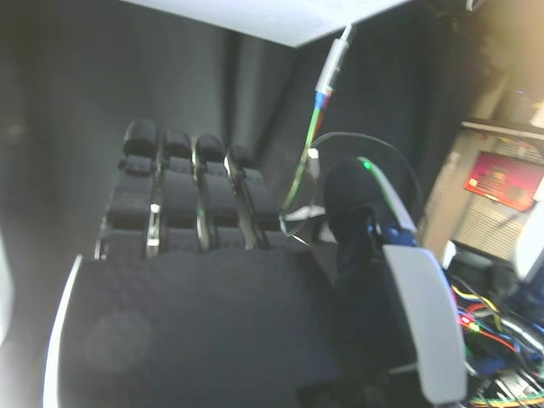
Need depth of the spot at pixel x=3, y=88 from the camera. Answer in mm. Looks like 522 mm.
